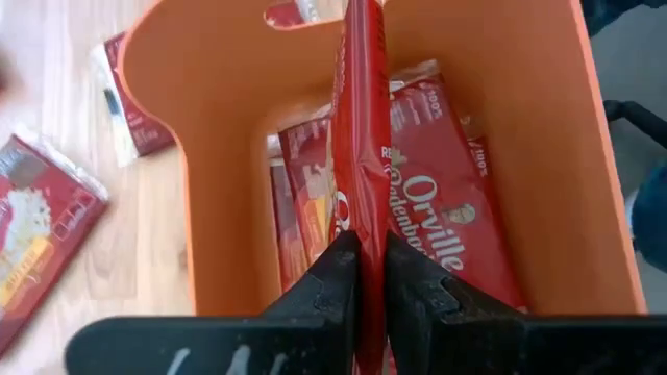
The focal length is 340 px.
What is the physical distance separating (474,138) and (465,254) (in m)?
0.070

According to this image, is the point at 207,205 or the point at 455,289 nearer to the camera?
the point at 455,289

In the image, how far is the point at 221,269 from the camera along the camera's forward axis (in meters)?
0.190

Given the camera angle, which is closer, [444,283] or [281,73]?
[444,283]

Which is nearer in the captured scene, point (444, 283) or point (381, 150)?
point (444, 283)

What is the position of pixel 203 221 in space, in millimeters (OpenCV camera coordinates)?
(-72, 17, 182)

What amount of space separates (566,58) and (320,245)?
0.457 ft

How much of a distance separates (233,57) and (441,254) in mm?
149

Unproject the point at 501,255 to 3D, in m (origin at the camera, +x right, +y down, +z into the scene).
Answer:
(0.083, 0.033, 0.169)

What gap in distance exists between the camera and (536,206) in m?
0.155

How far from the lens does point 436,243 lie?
173mm

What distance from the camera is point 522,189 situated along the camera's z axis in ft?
0.541

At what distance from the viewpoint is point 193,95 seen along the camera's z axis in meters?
0.177

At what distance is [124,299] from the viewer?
262 mm

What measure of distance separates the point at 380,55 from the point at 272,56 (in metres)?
0.109

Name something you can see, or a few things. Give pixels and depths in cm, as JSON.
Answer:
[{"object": "popcorn bag", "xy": [363, 146], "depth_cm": 9.1}, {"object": "orange basket", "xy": [218, 135], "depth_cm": 19.9}]

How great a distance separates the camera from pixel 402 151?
7.14 inches

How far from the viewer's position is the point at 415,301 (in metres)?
0.068
